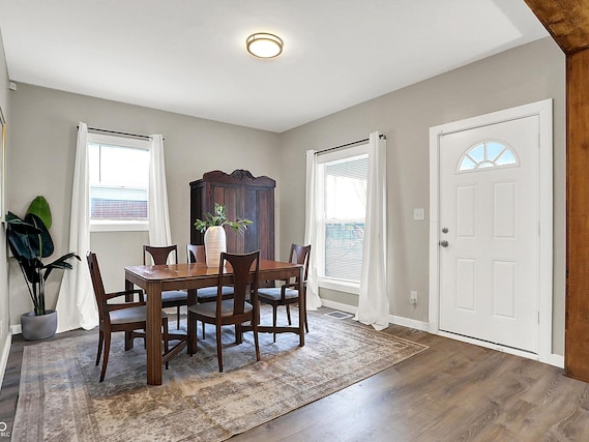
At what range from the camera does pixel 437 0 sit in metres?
2.38

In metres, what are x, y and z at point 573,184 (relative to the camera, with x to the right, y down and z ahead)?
(1.99, -0.26, 2.47)

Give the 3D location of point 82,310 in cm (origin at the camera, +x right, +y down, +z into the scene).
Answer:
(-228, 96, 396)

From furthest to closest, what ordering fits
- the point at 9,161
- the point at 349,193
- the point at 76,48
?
the point at 349,193 > the point at 9,161 > the point at 76,48

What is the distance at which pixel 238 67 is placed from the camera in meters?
3.45

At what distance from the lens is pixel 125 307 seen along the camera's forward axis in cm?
286

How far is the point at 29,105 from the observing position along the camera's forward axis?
3.91m

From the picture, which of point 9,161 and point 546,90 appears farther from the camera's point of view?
point 9,161

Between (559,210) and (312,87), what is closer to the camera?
(559,210)

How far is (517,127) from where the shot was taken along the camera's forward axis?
2977 millimetres

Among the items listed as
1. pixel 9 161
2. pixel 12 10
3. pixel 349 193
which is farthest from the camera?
pixel 349 193

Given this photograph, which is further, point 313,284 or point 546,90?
point 313,284

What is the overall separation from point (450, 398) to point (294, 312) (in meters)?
2.46

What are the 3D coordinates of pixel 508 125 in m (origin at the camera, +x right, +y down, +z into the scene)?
(1.86, -0.83, 3.03)

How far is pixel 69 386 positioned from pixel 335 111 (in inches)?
158

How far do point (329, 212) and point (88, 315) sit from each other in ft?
10.3

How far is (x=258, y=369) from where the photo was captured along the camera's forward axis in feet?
9.07

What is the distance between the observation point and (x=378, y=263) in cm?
399

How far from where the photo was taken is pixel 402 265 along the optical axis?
3.91 m

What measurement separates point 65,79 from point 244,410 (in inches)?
144

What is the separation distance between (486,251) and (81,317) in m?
4.18

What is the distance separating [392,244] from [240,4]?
9.09 ft

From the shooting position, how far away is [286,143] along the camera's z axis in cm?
572
